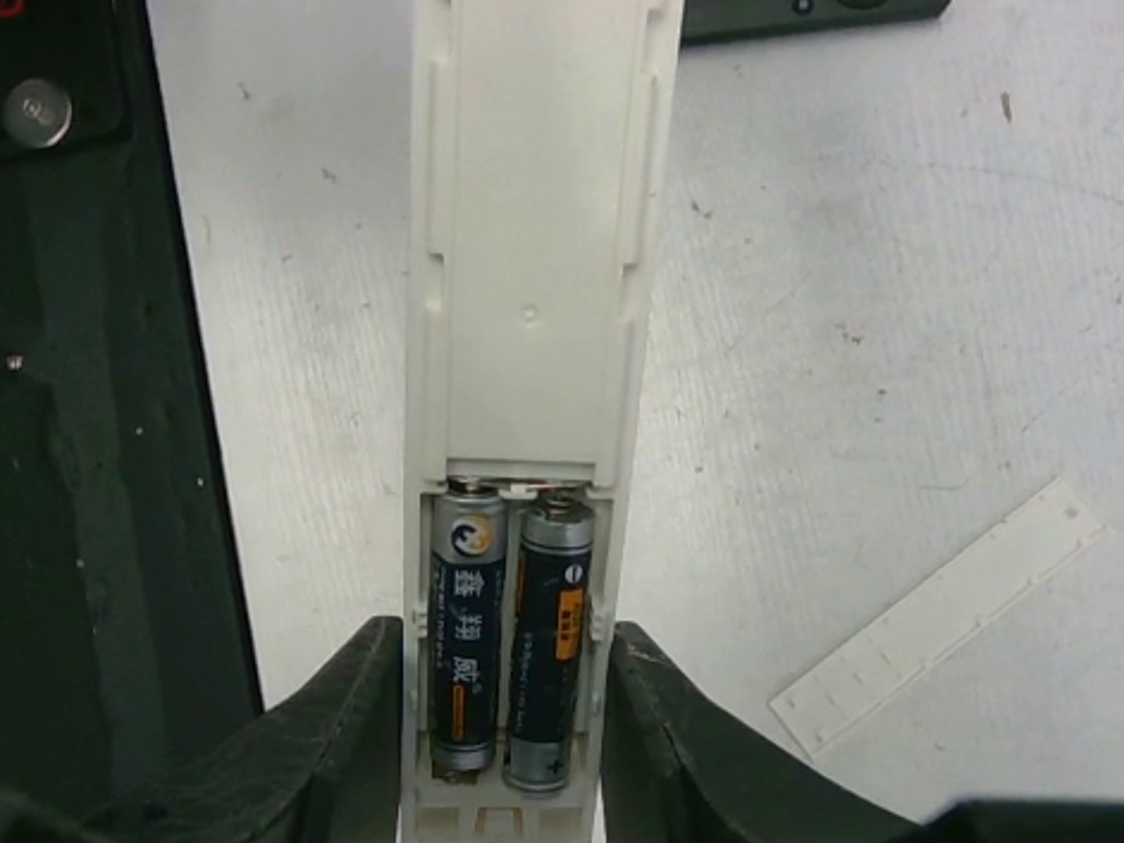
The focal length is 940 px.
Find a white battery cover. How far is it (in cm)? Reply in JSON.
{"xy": [943, 614], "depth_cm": 37.3}
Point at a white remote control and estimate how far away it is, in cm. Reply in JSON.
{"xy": [547, 220], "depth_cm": 10.7}
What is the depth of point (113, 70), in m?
0.397
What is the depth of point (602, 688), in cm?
13.1
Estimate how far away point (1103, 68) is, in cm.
37.7
